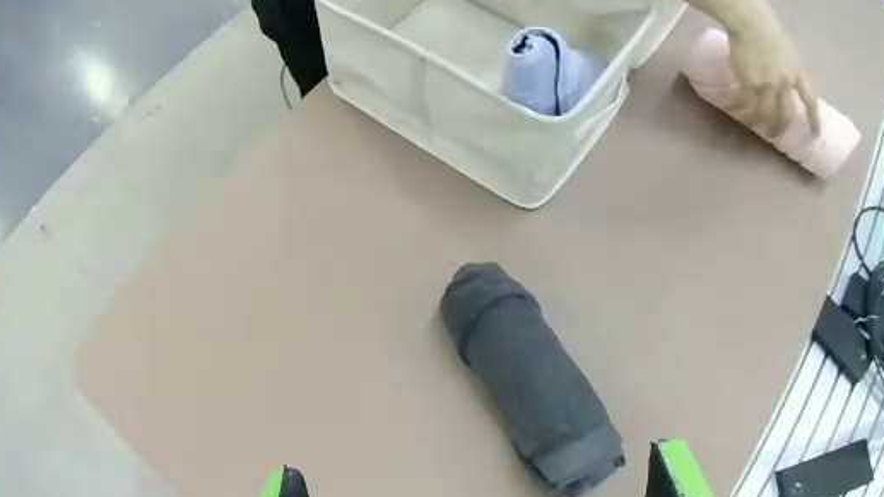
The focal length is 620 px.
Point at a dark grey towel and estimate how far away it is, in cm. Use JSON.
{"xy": [554, 415], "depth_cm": 46.2}
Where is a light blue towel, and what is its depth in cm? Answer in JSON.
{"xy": [549, 74], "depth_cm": 48.7}
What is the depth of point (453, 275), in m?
0.58
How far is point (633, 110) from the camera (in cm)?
64.6
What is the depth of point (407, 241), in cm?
59.3
